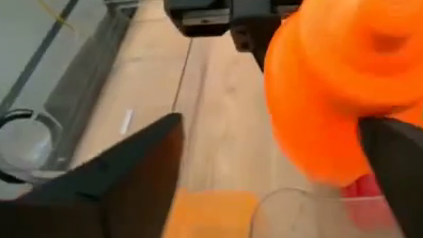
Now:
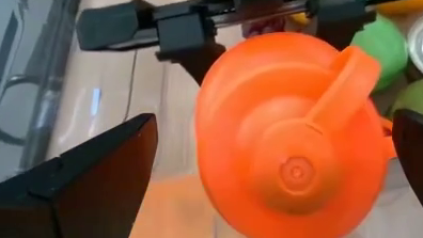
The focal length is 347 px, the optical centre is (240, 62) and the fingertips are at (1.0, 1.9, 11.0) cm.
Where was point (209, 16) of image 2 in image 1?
[276, 5]
